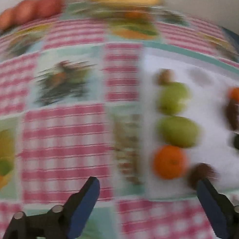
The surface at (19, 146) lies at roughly 6.8 in from the camera.
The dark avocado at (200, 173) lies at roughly 5.8 in from the camera.
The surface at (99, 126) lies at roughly 7.6 in from the camera.
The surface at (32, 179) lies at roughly 6.2 in from the camera.
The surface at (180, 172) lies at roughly 5.8 in from the camera.
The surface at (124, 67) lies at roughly 9.4 in from the camera.
